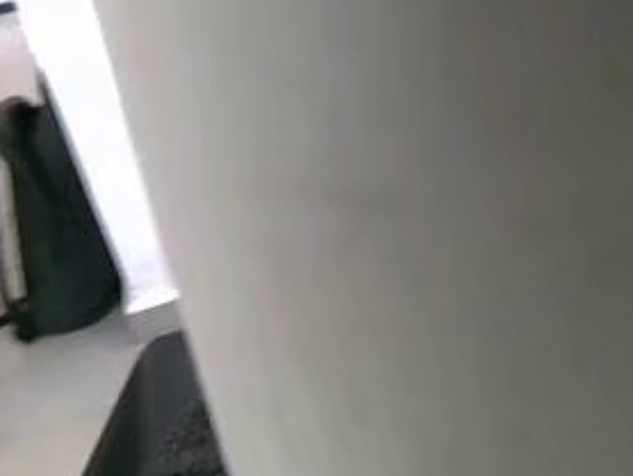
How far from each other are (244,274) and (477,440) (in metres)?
0.020

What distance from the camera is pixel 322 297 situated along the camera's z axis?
0.064 metres

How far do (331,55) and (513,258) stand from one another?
0.017m

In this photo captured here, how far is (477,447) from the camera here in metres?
0.063

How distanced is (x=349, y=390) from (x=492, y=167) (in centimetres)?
2.0

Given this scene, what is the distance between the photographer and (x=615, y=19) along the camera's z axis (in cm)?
4.8

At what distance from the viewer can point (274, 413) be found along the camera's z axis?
68 millimetres

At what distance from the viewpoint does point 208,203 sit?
0.067m

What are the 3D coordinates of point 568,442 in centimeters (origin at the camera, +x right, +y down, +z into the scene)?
(1.7, 1.4, 6.2)

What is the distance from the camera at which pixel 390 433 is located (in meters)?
0.064

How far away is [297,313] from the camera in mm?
65

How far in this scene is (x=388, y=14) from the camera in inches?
2.03

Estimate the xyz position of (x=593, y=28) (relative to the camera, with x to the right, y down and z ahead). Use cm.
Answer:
(1.5, -1.1, 4.8)

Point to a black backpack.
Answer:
(42, 222)
